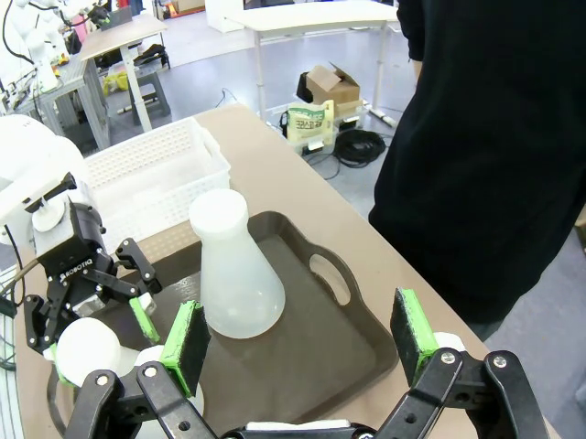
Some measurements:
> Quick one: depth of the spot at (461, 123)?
approx. 34.7 centimetres
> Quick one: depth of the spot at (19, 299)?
approx. 41.3 centimetres
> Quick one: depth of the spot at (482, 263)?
approx. 40.7 centimetres
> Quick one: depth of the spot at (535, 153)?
approx. 28.7 centimetres
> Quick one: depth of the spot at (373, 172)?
approx. 191.0 centimetres
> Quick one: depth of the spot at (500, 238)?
approx. 37.1 centimetres
